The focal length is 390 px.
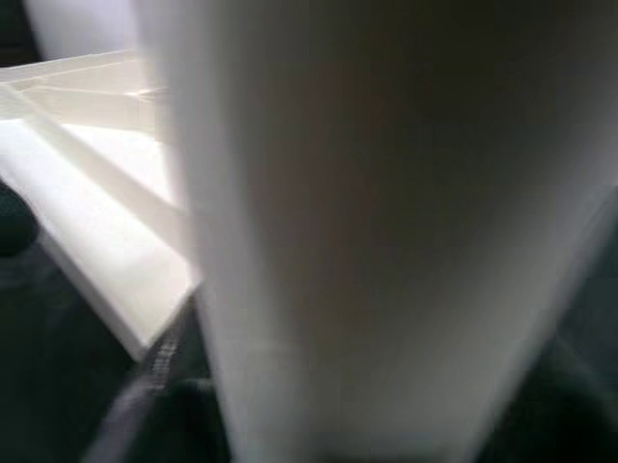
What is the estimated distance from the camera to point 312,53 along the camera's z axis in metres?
0.043

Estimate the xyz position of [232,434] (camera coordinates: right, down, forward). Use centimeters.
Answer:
(-1.2, 3.4, 6.3)

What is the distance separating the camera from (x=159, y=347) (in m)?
0.063

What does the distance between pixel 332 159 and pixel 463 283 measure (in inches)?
1.02

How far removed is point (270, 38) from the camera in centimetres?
4.3

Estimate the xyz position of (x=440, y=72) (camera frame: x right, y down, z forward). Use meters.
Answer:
(0.014, -0.017, 0.042)

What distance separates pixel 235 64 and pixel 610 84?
4.3cm

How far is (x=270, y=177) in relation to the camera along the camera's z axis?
5.0 cm

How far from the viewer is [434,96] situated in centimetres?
4.3

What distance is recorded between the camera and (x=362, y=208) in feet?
0.160

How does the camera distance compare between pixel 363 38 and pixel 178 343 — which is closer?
pixel 363 38

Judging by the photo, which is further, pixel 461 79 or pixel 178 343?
pixel 178 343

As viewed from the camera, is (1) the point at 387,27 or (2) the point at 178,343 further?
(2) the point at 178,343

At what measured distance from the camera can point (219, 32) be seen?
4.4cm

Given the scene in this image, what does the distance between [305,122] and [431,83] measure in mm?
14

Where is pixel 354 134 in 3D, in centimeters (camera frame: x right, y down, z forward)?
(0.5, -1.0, 4.5)

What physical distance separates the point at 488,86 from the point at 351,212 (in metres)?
0.021

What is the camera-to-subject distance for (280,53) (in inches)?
1.70

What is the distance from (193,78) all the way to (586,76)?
4.6 centimetres

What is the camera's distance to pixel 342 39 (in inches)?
1.63
